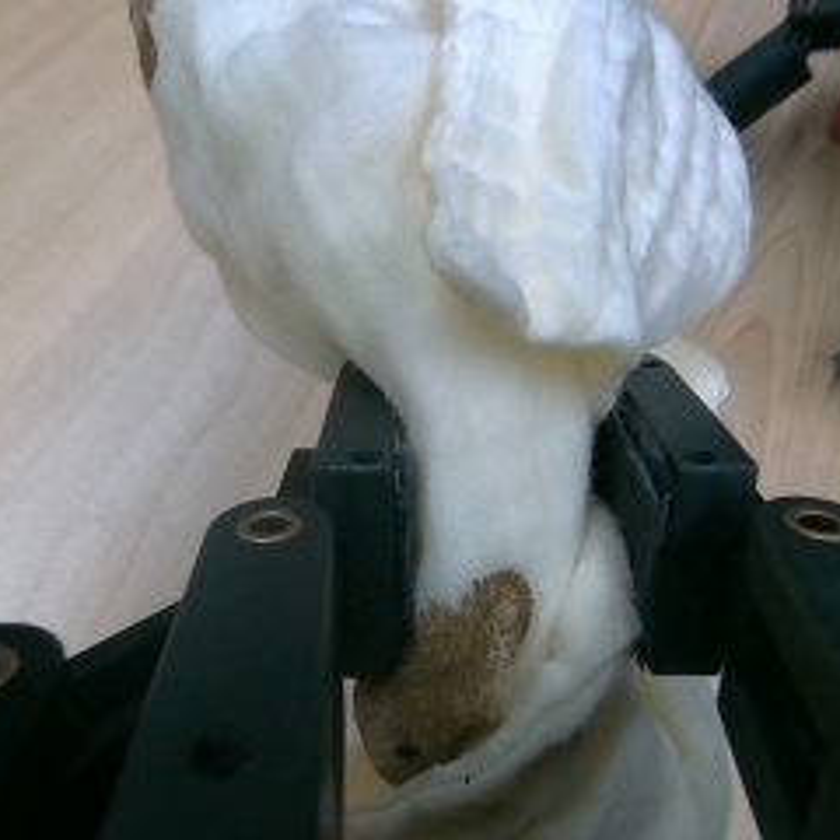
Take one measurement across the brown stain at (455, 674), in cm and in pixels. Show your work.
Actual size ≈ 2.6 cm
Edges: (371, 758), (530, 600)
Apparent size = √((530 − 371)² + (758 − 600)²) = 224 px
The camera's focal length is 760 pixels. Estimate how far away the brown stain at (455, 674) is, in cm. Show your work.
Depth = focal length × actual size ÷ apparent size = 760 × 2.6 ÷ 224 = 8.8 cm
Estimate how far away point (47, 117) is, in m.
0.209
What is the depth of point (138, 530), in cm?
16.4
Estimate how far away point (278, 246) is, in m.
0.093
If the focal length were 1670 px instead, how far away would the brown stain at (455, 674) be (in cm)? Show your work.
Depth = focal length × actual size ÷ apparent size = 1670 × 2.6 ÷ 224 = 19.4 cm
